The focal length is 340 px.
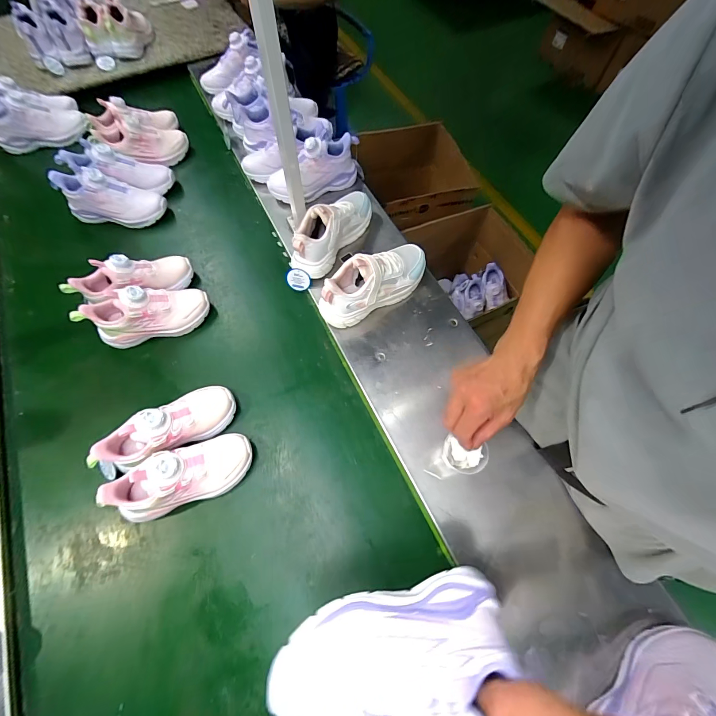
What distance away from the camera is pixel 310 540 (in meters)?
0.51

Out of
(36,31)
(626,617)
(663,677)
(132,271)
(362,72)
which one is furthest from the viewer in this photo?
(362,72)

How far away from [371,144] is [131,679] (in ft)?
5.07

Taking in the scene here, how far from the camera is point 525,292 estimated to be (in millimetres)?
427

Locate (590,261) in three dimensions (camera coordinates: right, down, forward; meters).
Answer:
(0.268, -0.112, 0.386)

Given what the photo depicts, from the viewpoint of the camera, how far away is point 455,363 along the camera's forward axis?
599mm

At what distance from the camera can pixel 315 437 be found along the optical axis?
57.5 cm

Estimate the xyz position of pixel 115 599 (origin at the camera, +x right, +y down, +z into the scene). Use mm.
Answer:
(-336, 334, 480)

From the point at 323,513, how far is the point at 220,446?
19.0 centimetres

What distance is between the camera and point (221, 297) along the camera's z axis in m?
0.70

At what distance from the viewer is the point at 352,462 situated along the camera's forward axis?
0.56 m

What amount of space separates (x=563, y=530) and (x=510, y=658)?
0.903 ft

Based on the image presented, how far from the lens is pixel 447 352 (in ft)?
2.00

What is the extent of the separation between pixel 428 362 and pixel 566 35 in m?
2.42

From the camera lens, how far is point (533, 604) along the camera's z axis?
47.5 cm

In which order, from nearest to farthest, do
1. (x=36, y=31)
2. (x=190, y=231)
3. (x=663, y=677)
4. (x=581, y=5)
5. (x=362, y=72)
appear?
(x=663, y=677) → (x=190, y=231) → (x=36, y=31) → (x=362, y=72) → (x=581, y=5)

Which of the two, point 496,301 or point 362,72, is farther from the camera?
point 362,72

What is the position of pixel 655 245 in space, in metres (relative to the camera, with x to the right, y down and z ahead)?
(0.210, -0.079, 0.237)

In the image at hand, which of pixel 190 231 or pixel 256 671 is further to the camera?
pixel 190 231

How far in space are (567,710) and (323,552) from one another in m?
0.33

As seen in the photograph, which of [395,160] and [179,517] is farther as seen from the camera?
[395,160]

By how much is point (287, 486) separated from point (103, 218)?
2.400ft

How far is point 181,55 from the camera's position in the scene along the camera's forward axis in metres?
1.07
